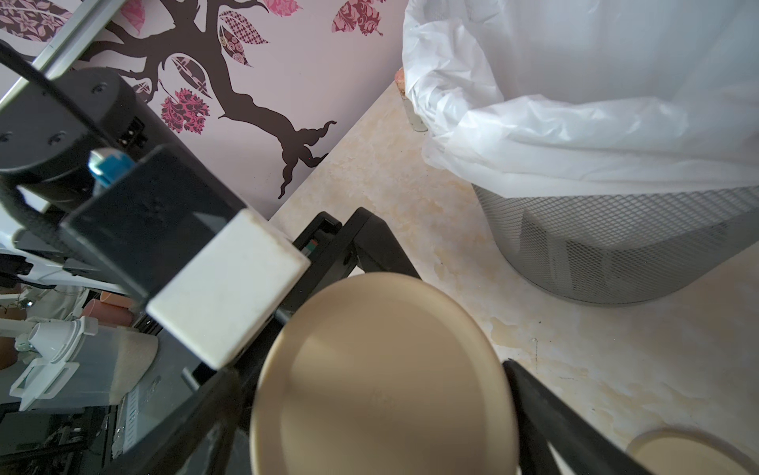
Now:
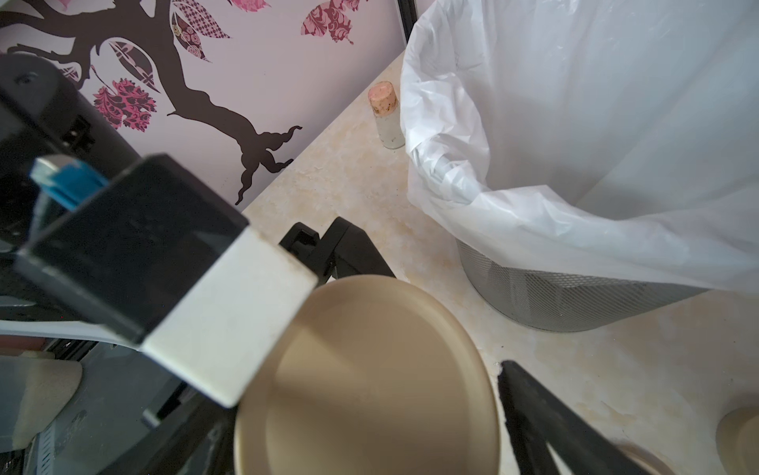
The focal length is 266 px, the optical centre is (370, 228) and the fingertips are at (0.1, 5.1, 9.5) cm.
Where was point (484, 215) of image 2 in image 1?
[473, 135]
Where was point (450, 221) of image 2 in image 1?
[453, 160]
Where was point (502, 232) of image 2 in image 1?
[493, 150]
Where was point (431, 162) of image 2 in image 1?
[425, 97]
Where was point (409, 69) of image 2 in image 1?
[409, 18]
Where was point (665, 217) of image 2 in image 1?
[674, 100]
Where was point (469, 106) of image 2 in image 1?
[470, 43]
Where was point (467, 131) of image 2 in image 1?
[467, 67]
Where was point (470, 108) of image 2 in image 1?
[471, 46]
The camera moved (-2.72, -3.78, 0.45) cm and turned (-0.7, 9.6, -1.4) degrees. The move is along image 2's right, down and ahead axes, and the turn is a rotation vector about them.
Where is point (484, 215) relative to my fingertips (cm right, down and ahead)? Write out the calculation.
Match in image 1: (473, 135)
Lens distortion: small
Without the rotation = (473, 135) rotated by (0.7, -9.6, 1.4) degrees = (427, 138)
Shift in y = 138 - 215 = -77 px
Pixels from centre = 138 - 228 = -90 px
Depth = (focal length * move down - pixels from centre * move ahead) / shift = (266 * (-3.78) - (-90) * 0.45) / (-77) = (-1005.48 - (-40.5)) / (-77) = -964.98 / (-77) = 12.5 cm
Right of the camera = (x - centre x) * depth / focal length = (484 - 370) * 12.5 / 266 = 5.4 cm
Down from the camera = (y - centre y) * depth / focal length = (215 - 228) * 12.5 / 266 = -0.6 cm
Offset = (right, down, depth) - fingertips = (5.4, -0.6, 12.5) - (0.1, 5.1, 9.5) = (5.3, -5.7, 3.0) cm
Is that point where the fingertips would close? no
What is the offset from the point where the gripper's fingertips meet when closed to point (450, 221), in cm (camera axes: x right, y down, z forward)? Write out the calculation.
Match in image 1: (453, 160)
Lens distortion: small
Without the rotation = (453, 160) rotated by (0.7, -9.6, 1.4) degrees = (408, 161)
Shift in y = 161 - 221 = -60 px
Pixels from centre = 161 - 228 = -67 px
Depth = (focal length * move down - pixels from centre * move ahead) / shift = (266 * (-3.78) - (-67) * 0.45) / (-60) = (-1005.48 - (-30.15)) / (-60) = -975.33 / (-60) = 16.3 cm
Right of the camera = (x - centre x) * depth / focal length = (450 - 370) * 16.3 / 266 = 4.9 cm
Down from the camera = (y - centre y) * depth / focal length = (221 - 228) * 16.3 / 266 = -0.4 cm
Offset = (right, down, depth) - fingertips = (4.9, -0.4, 16.3) - (0.1, 5.1, 9.5) = (4.8, -5.5, 6.8) cm
Is that point where the fingertips would close? no
